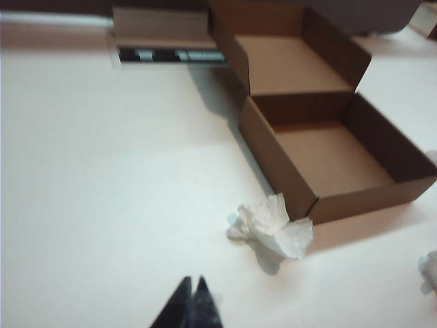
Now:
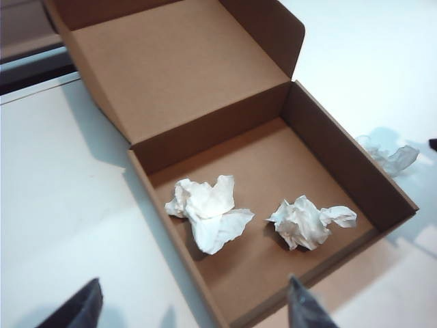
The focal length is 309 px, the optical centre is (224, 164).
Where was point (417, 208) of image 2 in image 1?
out of view
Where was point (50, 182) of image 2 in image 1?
[178, 116]
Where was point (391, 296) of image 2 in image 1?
[419, 240]
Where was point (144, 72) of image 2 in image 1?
[256, 63]
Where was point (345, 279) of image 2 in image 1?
[384, 221]
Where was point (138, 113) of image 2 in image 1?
[253, 81]
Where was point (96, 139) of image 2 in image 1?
[210, 101]
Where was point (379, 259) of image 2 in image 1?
[410, 217]
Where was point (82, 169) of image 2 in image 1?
[200, 114]
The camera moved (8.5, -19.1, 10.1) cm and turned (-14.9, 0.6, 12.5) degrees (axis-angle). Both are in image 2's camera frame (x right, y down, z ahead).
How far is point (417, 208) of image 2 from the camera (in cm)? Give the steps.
Same point in image 1: out of view, so can't triangulate
Depth ≈ 28.2 cm
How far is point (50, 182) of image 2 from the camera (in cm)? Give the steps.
Same point in image 1: (178, 116)
Lens distortion: small
With the camera's turn undone = (178, 116) rotated by (14.9, -0.6, -12.5) degrees = (152, 42)
Disparity in y = 42 - 182 = -140 px
Pixels from centre = 42 - 164 = -122 px
Depth = (focal length × move down - pixels from centre × move ahead) / disparity = (309 × (-19.1) - (-122) × 10.1) / (-140) = (-5901.9 - (-1232.2)) / (-140) = -4669.7 / (-140) = 33.4 cm
